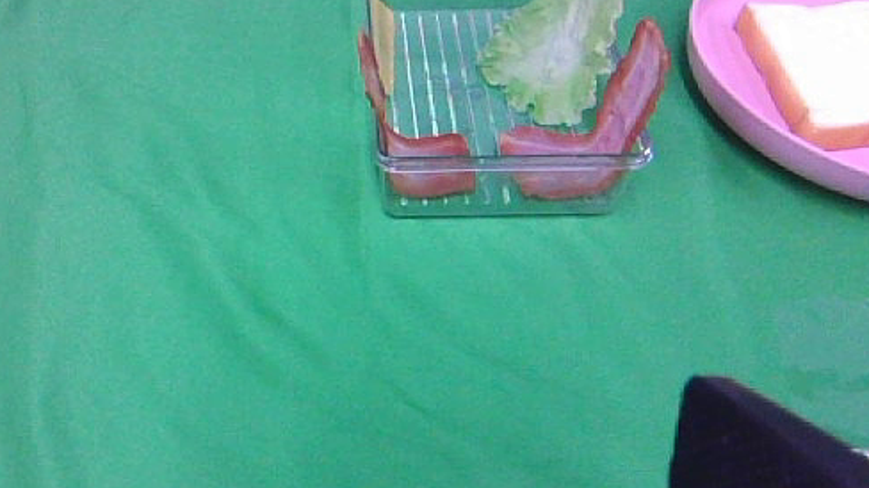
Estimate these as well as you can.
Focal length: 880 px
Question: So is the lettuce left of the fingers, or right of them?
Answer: right

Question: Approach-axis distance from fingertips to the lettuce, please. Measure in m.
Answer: approximately 0.420 metres

